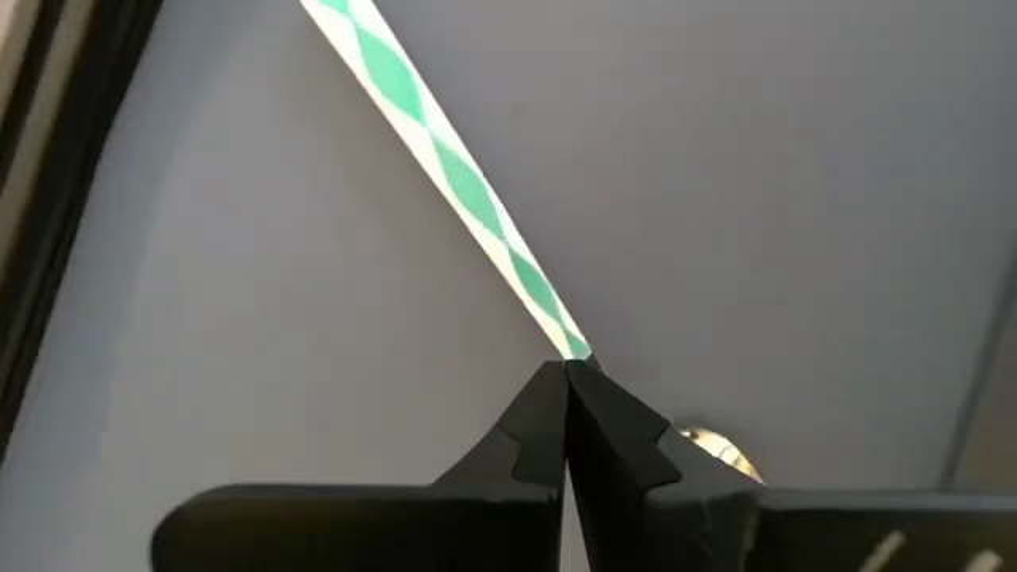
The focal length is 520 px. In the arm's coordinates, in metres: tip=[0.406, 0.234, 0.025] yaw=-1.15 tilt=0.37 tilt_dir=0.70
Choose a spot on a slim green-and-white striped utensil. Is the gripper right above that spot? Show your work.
Slim green-and-white striped utensil: at (463, 183)
Where the gripper would land: (562, 367)
Error right in the picture ≈ -0.023 m
Error up in the picture ≈ 0.044 m
Picture right, in the arm's axes = (cos(yaw), sin(yaw)) = (cos(-1.15), sin(-1.15)) = (0.408, -0.913)
Picture up, in the arm's axes = (-sin(yaw), cos(yaw)) = (0.913, 0.408)
Move = error right × picture right + error up × picture up = -0.023 × (0.408, -0.913) + 0.044 × (0.913, 0.408) = (0.031, 0.039) m
Goal = tip + move = (0.406, 0.234) + (0.031, 0.039) = (0.437, 0.273) m
Length of the move = √(0.031² + 0.039²) = 0.050 m
Lined up (within 0.02 m)? 0.050 ≥ 0.02, so no
